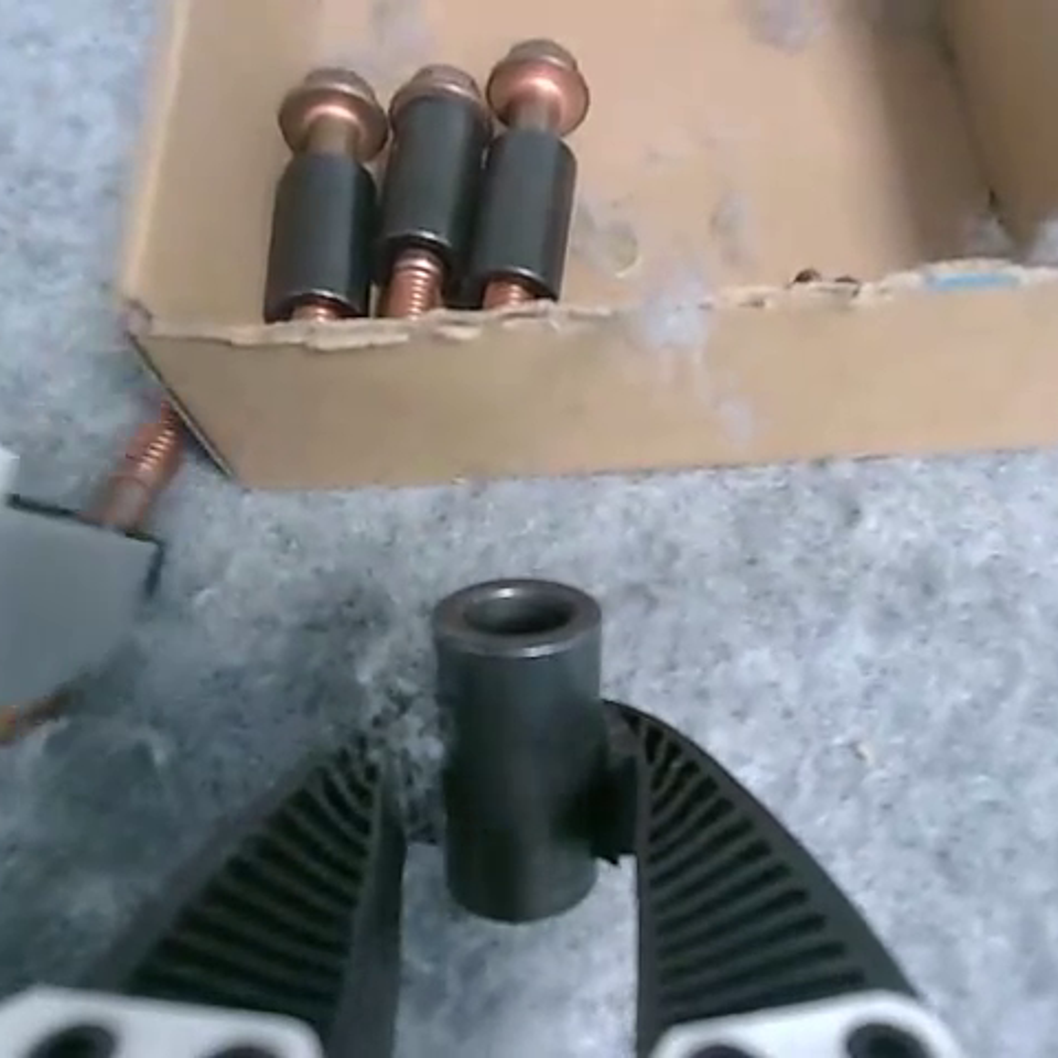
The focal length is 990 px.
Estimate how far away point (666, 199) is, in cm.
21.4
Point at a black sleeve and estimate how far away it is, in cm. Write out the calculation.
Position in the image: (521, 752)
Opposite edges: (505, 578), (545, 917)
Apparent size = sqrt((545 - 505)**2 + (917 - 578)**2) = 341 px
Actual size ~ 3.9 cm
Depth = focal length * actual size / apparent size = 990 * 3.9 / 341 = 11.3 cm
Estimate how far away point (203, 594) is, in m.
0.172
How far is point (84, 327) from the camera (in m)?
0.201
